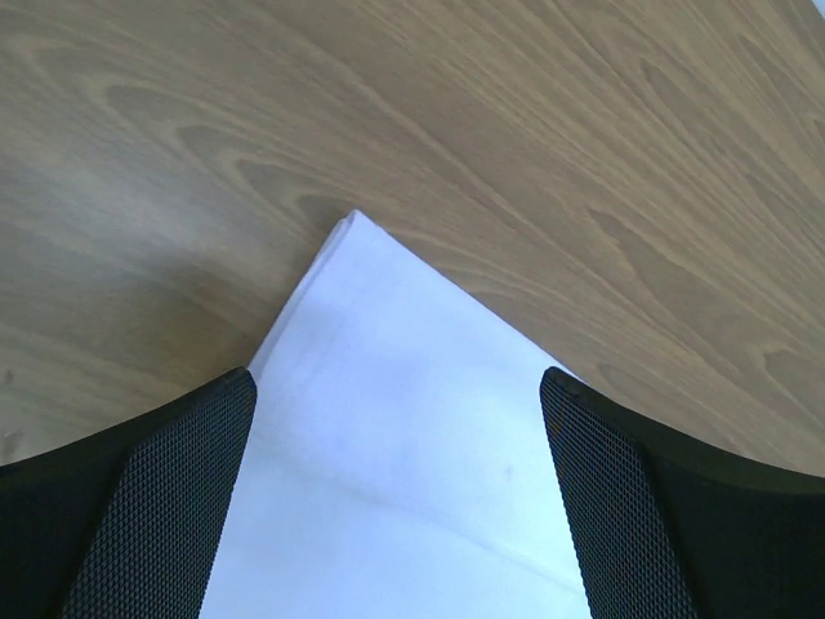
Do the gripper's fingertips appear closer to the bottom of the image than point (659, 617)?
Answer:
no
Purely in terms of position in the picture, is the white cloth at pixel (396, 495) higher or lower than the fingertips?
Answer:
lower
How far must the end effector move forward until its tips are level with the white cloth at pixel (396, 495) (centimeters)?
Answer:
~0.6cm
